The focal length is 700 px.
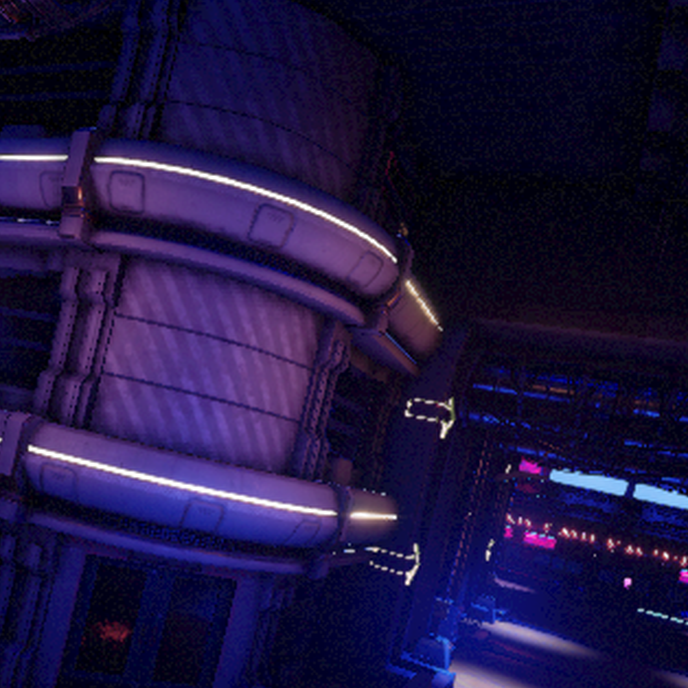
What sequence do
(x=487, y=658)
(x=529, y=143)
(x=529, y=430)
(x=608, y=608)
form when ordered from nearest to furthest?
(x=529, y=143) < (x=529, y=430) < (x=487, y=658) < (x=608, y=608)

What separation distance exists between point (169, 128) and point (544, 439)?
13.9m

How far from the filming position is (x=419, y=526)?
19.0 meters

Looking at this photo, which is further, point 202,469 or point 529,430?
point 529,430

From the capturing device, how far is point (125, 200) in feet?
36.1

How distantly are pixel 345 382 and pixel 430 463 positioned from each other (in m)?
3.50

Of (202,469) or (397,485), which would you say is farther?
(397,485)

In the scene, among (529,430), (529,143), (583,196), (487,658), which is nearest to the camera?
(529,143)

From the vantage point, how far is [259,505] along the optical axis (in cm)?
1097

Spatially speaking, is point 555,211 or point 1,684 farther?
point 555,211

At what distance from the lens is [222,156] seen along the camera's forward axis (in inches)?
444

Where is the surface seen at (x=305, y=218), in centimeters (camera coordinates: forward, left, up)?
(1154, 69, 191)

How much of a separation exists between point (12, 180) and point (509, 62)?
29.3 feet

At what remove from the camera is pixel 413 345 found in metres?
16.9

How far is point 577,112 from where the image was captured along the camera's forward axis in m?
15.3

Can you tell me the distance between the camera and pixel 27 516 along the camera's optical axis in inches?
408

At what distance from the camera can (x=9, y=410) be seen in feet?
38.2

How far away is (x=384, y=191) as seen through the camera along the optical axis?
16.2 metres

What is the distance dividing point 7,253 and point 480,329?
1164cm

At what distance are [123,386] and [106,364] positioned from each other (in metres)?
0.49

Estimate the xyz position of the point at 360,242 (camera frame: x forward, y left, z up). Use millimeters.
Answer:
(12304, -170, 1604)

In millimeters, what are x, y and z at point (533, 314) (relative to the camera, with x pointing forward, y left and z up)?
(17367, -4126, 513)

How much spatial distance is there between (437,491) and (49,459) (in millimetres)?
11828
